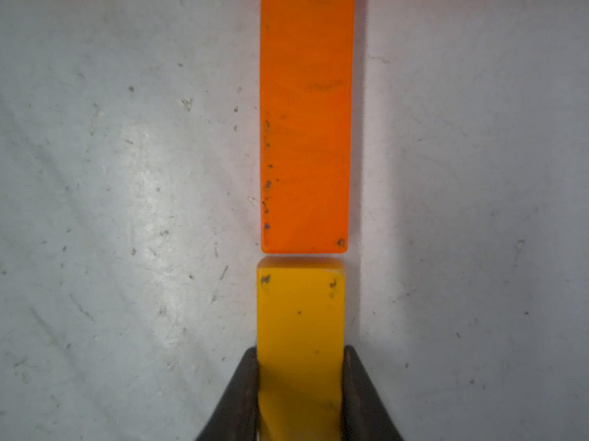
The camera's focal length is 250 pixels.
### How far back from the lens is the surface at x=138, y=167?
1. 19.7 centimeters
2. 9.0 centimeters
2.

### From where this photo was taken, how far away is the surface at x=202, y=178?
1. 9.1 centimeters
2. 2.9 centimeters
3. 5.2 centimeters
1.

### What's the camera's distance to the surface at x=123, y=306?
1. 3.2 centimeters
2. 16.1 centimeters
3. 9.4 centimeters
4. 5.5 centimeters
3.

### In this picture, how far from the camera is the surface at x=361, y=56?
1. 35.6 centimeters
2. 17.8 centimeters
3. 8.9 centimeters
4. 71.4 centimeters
3.

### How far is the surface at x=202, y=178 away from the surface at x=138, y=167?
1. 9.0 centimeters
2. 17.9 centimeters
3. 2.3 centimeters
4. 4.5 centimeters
3.

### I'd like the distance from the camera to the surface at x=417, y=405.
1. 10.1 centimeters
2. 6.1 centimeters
1.

